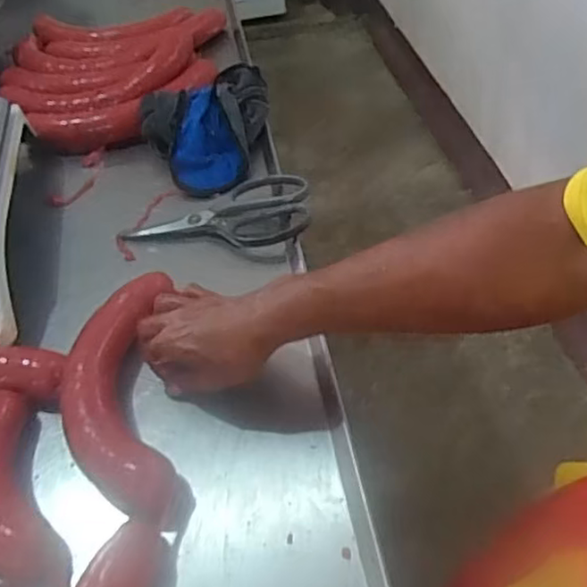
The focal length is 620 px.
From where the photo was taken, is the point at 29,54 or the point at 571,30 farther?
the point at 571,30

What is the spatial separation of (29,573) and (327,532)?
20.5cm

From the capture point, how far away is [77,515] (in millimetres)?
593

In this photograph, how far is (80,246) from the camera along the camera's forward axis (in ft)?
2.397

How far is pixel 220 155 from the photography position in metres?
0.717

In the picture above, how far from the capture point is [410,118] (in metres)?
2.127

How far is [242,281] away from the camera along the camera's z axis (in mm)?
662

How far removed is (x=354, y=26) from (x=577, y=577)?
2598 mm

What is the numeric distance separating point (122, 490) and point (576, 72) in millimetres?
1016

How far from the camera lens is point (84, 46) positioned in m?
0.863

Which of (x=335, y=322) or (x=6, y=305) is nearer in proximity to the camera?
(x=335, y=322)

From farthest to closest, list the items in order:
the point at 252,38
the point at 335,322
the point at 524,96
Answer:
the point at 252,38, the point at 524,96, the point at 335,322

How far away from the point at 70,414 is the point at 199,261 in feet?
0.684

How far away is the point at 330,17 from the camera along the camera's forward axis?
2.566 metres

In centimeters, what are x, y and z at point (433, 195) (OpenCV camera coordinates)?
(43.0, -30.2, 183.6)

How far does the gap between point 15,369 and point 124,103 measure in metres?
0.403

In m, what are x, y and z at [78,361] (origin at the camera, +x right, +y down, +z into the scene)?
(-0.179, 0.055, 0.545)

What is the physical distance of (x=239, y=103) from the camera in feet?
2.445

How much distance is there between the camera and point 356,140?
2074 mm

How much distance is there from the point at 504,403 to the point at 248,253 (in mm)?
957

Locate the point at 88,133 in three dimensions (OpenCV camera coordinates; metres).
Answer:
(-0.259, -0.204, 0.786)

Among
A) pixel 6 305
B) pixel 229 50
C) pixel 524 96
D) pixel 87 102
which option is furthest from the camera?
pixel 524 96

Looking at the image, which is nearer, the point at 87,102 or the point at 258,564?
the point at 258,564
